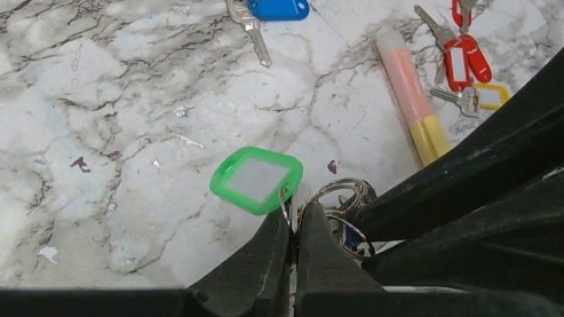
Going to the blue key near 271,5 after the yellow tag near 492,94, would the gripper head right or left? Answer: Left
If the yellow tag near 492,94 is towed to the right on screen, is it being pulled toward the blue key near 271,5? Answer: No
